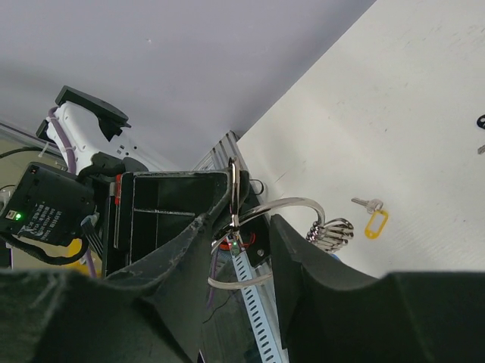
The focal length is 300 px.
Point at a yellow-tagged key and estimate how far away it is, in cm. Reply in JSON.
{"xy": [380, 215], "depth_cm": 45.4}
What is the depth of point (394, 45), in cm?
56.2
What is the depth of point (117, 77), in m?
0.666
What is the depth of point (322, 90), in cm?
65.2
